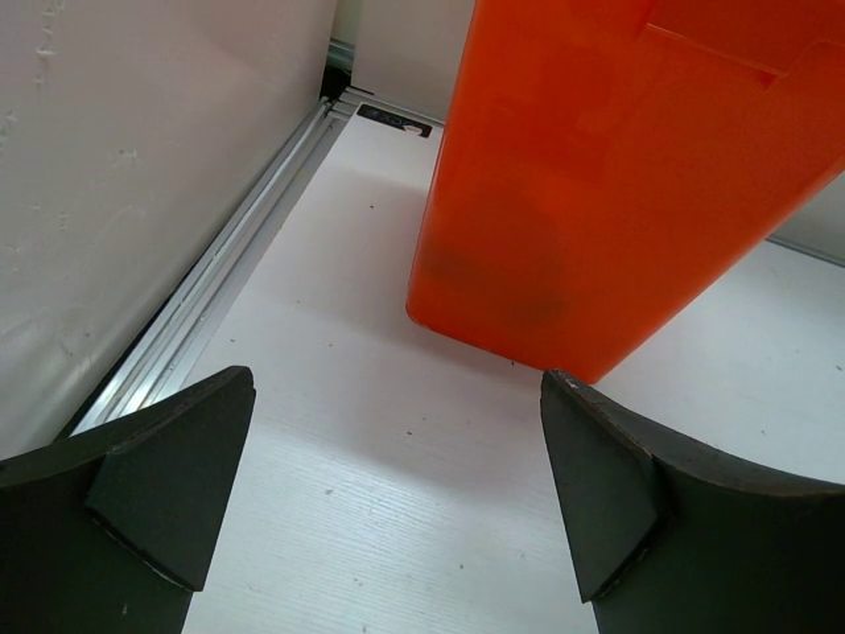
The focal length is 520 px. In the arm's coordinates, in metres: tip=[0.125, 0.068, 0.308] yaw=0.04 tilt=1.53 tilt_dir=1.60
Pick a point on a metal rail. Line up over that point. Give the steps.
Metal rail: pixel (213, 292)
Going straight down, the gripper lands at: (313, 582)
Error right in the image ≈ -0.136 m
Error up in the image ≈ 0.274 m
Image right, in the arm's axes = (cos(yaw), sin(yaw)) = (cos(0.04), sin(0.04)) = (0.999, 0.040)
Image up, in the arm's axes = (-sin(yaw), cos(yaw)) = (-0.040, 0.999)
Move = error right * image right + error up * image up = -0.136 * (0.999, 0.040) + 0.274 * (-0.040, 0.999) = (-0.147, 0.268) m
Target = tip + move = (0.125, 0.068) + (-0.147, 0.268) = (-0.022, 0.336) m
Length of the move = sqrt((-0.147)^2 + 0.268^2) = 0.306 m
Lined up before the move (within 0.02 m)? 0.306 >= 0.02, so no
